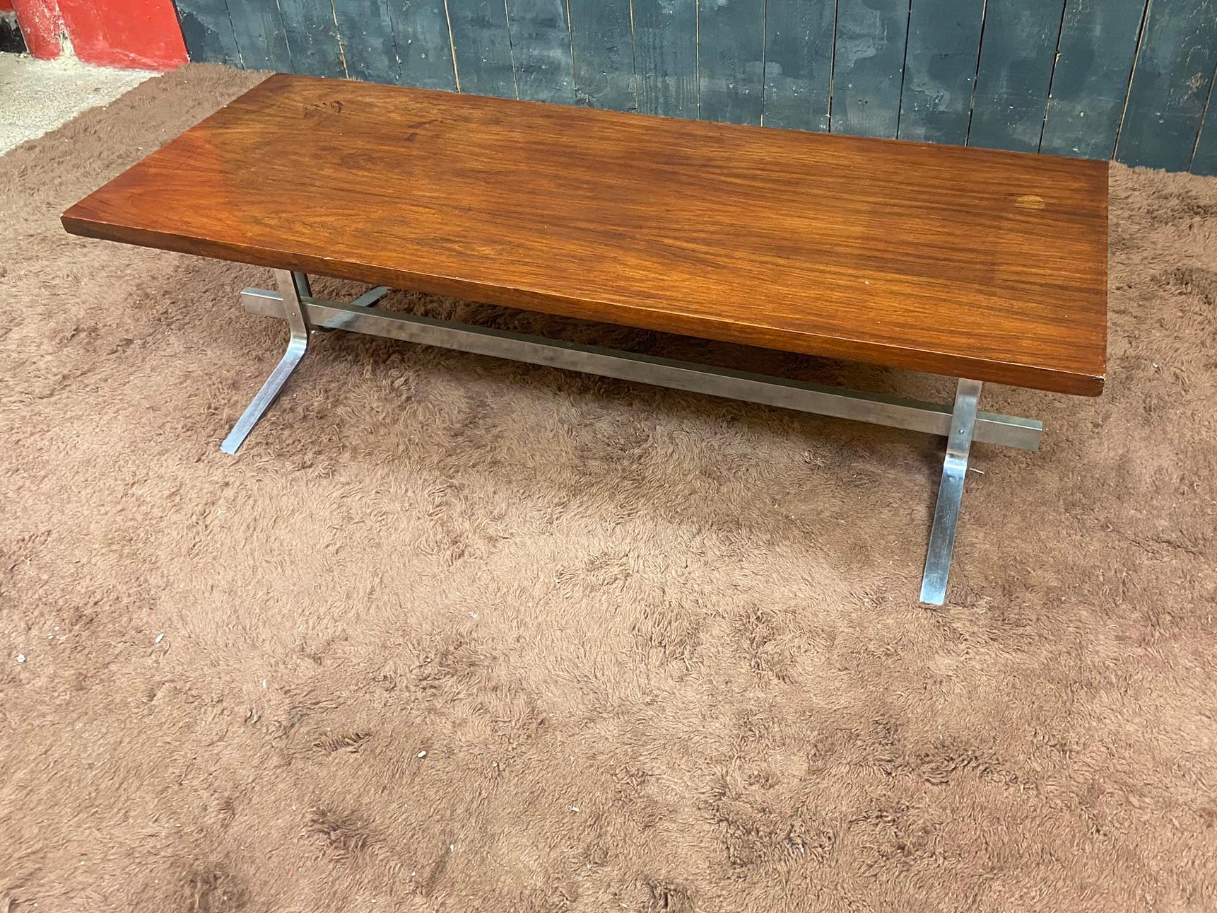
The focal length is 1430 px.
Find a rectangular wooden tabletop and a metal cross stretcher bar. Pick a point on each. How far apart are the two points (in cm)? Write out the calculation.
Rectangular wooden tabletop: at (650, 220), depth ≈ 193.8 cm
Metal cross stretcher bar: at (654, 375), depth ≈ 209.7 cm
Gap across the image ≈ 21.0 cm
Depth gap = 209.7 − 193.8 = 15.9 cm
Straight-line distance = √(gap across the image² + depth gap²) = √(21.0² + 15.9²) = 26.3 cm
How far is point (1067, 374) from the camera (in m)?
1.636
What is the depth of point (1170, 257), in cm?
252.9
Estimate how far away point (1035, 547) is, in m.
1.964
